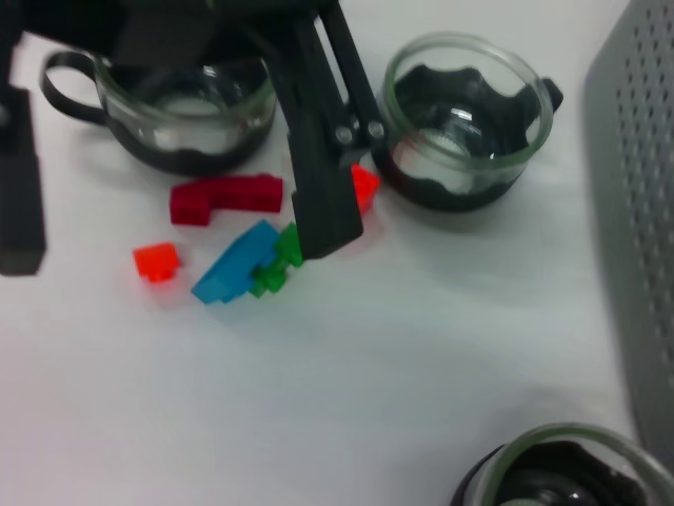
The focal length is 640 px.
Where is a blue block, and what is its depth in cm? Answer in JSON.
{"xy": [228, 279], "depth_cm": 23.7}
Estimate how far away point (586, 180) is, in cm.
32.6
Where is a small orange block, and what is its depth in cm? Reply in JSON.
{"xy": [158, 263], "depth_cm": 24.9}
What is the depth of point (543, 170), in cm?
32.6
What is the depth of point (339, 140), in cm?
16.6
